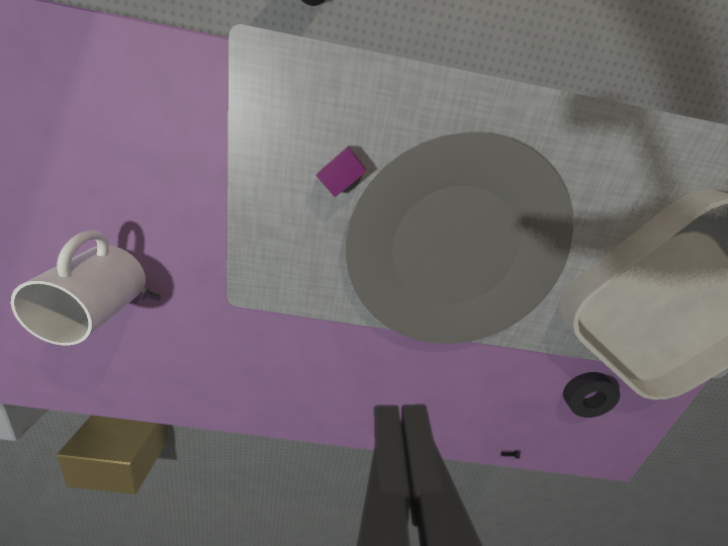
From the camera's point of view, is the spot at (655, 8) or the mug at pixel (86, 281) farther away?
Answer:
spot at (655, 8)
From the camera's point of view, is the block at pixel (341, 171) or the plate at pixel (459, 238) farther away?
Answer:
plate
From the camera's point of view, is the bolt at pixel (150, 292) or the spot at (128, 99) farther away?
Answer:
bolt at pixel (150, 292)
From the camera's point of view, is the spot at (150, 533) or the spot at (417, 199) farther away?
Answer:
spot at (150, 533)
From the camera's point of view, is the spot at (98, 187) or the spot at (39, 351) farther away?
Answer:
spot at (39, 351)
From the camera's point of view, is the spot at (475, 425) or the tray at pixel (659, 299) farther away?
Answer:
spot at (475, 425)
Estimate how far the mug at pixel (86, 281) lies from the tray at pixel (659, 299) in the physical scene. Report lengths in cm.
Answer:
64.7
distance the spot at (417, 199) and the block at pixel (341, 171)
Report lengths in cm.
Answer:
8.9
